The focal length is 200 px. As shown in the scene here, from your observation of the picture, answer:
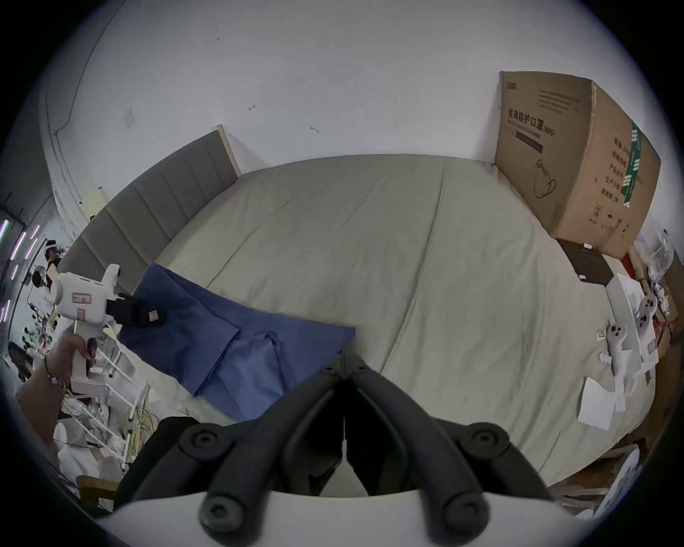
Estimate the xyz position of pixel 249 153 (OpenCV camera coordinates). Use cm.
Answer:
(-57.2, -74.5, 102.7)

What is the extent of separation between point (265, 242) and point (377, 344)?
15.69 inches

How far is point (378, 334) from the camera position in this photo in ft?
1.00

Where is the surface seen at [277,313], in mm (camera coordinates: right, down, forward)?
(-121, 75, 362)

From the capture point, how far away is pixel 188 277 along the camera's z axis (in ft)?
1.63

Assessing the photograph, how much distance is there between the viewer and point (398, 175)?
0.67 metres

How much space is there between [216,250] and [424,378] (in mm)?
634

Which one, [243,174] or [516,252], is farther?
[243,174]

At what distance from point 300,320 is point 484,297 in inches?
13.17

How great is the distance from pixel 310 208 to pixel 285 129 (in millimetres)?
678

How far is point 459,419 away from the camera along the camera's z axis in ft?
0.65

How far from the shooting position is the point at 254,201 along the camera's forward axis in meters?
0.74

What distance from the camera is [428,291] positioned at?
34.1 cm

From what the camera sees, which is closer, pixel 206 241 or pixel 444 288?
pixel 444 288

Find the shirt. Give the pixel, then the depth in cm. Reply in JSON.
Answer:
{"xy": [229, 332], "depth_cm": 32.0}

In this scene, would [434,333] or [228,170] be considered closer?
[434,333]

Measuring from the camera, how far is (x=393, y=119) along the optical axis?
745mm

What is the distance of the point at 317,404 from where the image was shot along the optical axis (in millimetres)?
67
